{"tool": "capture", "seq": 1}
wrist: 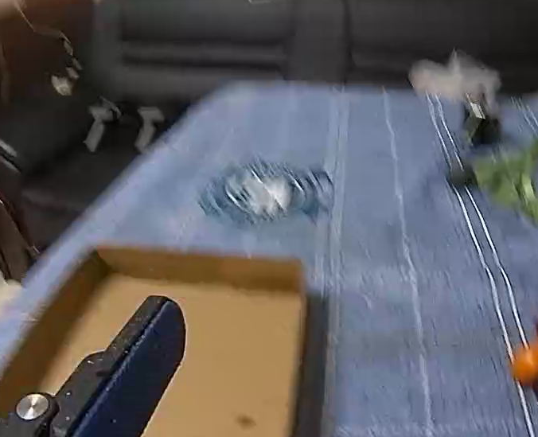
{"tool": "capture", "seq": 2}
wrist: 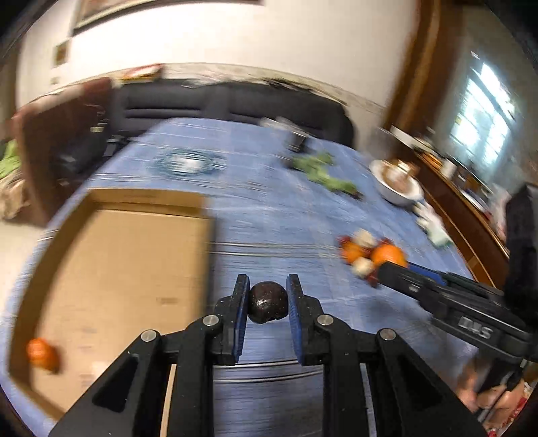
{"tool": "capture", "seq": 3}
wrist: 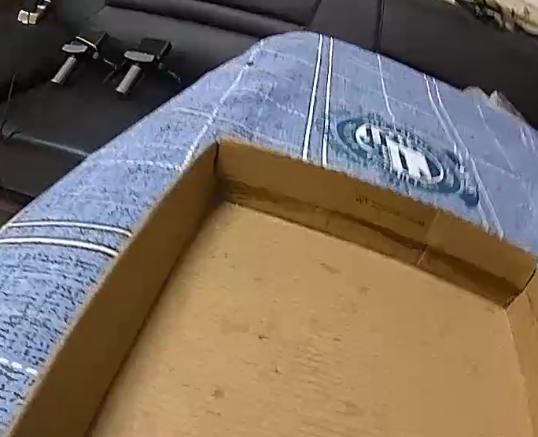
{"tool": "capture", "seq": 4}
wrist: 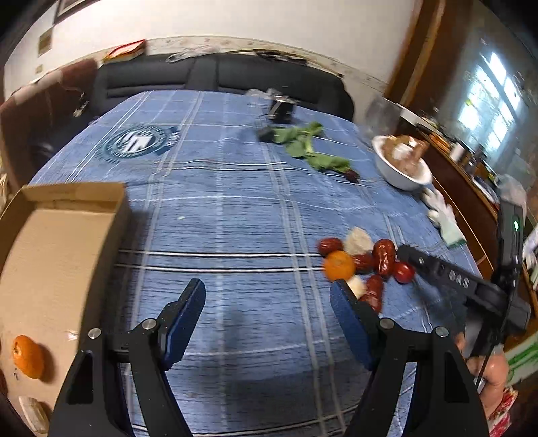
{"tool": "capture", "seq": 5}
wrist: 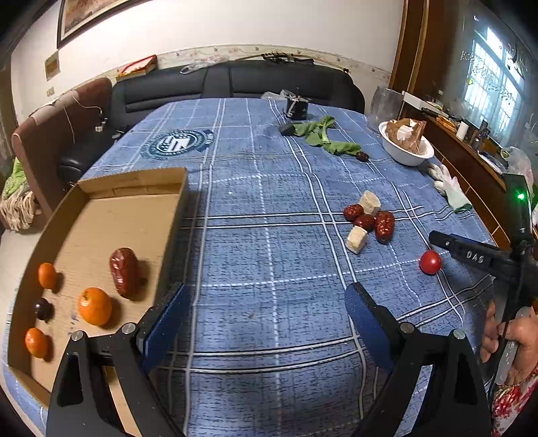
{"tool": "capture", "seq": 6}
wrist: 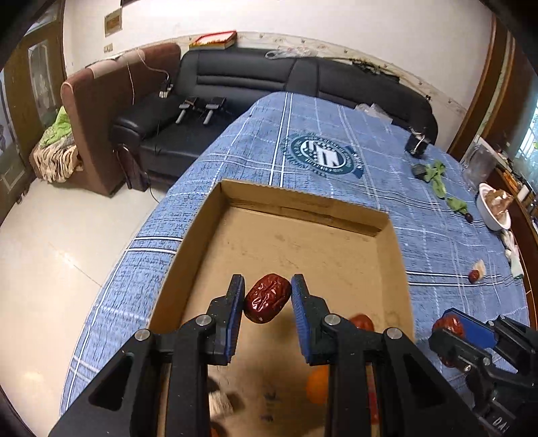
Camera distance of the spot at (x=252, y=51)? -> The spot at (x=252, y=51) sits about 0.959 m away.
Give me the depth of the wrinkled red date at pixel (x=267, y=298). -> I'd estimate 0.106 m.
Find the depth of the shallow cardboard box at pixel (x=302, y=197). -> The shallow cardboard box at pixel (x=302, y=197) sits about 0.216 m away.
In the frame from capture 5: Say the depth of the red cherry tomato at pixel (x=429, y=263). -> About 0.191 m.
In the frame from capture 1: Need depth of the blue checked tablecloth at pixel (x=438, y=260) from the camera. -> 0.441 m.
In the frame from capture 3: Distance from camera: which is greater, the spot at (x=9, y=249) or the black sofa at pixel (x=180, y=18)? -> The black sofa at pixel (x=180, y=18) is the farther one.
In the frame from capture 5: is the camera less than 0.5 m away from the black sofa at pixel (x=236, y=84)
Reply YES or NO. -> NO
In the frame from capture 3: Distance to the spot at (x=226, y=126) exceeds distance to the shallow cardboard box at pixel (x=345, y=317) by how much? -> My estimate is 0.124 m.
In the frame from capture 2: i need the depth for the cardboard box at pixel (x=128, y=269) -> That's 0.192 m.
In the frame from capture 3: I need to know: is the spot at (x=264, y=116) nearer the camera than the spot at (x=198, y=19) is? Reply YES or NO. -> YES
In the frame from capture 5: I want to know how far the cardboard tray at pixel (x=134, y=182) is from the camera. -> 0.235 m or so.
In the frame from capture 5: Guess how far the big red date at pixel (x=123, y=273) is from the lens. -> Its depth is about 0.144 m.
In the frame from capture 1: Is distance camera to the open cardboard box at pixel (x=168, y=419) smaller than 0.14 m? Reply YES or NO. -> NO
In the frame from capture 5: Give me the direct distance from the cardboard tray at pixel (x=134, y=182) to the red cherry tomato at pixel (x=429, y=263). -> My estimate is 0.394 m.
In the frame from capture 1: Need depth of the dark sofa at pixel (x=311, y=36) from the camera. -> 1.396 m from the camera.
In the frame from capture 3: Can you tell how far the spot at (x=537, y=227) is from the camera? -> The camera is 0.395 m from the spot at (x=537, y=227).
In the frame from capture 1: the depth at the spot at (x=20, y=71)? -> Looks like 1.500 m.
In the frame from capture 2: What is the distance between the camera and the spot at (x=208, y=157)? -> 0.426 m, roughly.
